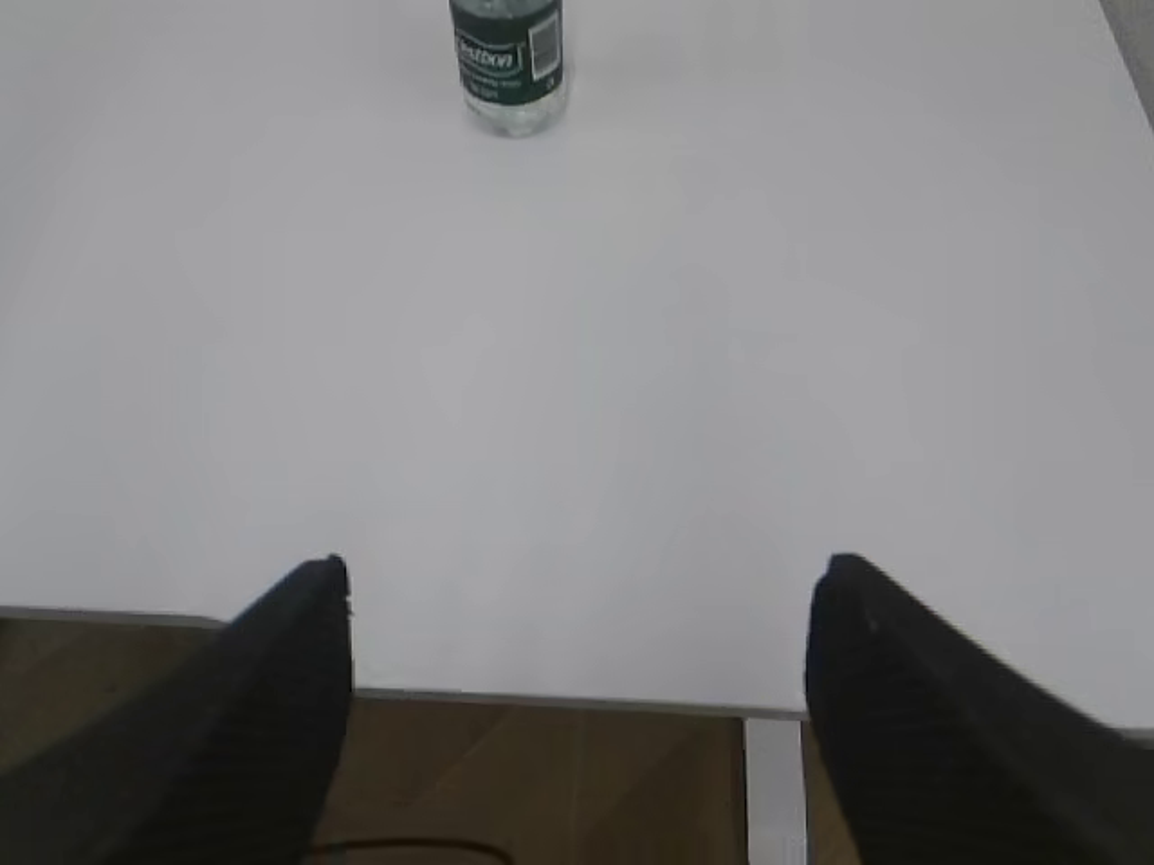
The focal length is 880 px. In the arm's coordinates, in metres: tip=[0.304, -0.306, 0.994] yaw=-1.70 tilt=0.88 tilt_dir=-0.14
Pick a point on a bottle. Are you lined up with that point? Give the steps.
Bottle: at (511, 45)
Where the gripper would land if it went straight down: (543, 808)
Offset right in the picture ≈ -0.021 m
Offset up in the picture ≈ 0.322 m
Picture right, in the arm's axes = (cos(yaw), sin(yaw)) = (cos(-1.70), sin(-1.70)) = (-0.129, -0.992)
Picture up, in the arm's axes = (-sin(yaw), cos(yaw)) = (0.992, -0.129)
Move = offset right · picture right + offset up · picture up = -0.021 · (-0.129, -0.992) + 0.322 · (0.992, -0.129) = (0.322, -0.021) m
Target = tip + move = (0.304, -0.306) + (0.322, -0.021) = (0.626, -0.327) m
Length of the move = √(0.322² + (-0.021)²) = 0.323 m
Lined up (within 0.02 m)? 0.323 ≥ 0.02, so no
